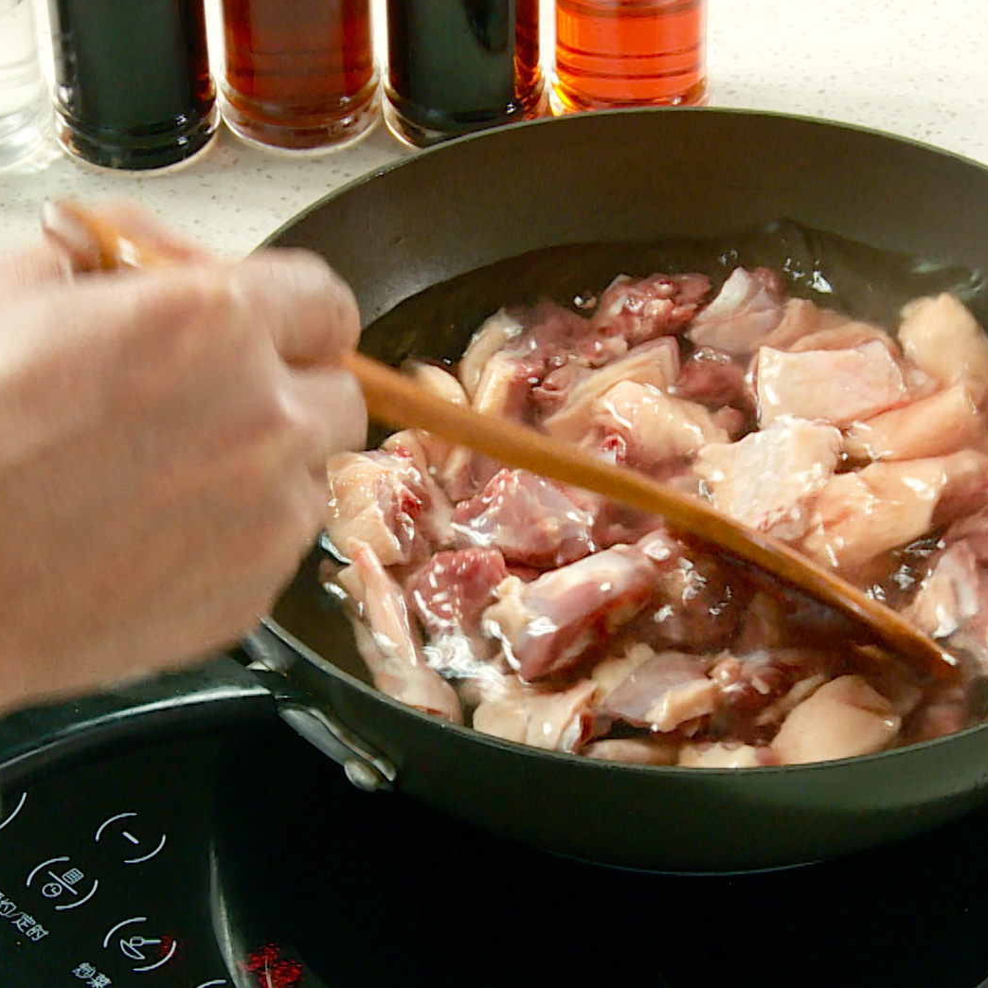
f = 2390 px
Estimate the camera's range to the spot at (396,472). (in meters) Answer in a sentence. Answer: The range from the camera to the spot at (396,472) is 0.73 m.
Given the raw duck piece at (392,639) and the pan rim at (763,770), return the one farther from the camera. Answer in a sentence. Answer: Comparing the pan rim at (763,770) and the raw duck piece at (392,639), the more distant object is the raw duck piece.
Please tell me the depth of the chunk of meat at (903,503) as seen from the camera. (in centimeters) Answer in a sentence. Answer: The camera is separated from the chunk of meat at (903,503) by 74 cm.
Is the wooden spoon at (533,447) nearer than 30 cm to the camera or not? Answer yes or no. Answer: no
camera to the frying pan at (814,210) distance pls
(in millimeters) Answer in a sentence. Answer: The camera is separated from the frying pan at (814,210) by 815 mm.
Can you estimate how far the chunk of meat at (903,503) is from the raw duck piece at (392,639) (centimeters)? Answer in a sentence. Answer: The 3D distance between the raw duck piece at (392,639) and the chunk of meat at (903,503) comes to 16 cm.
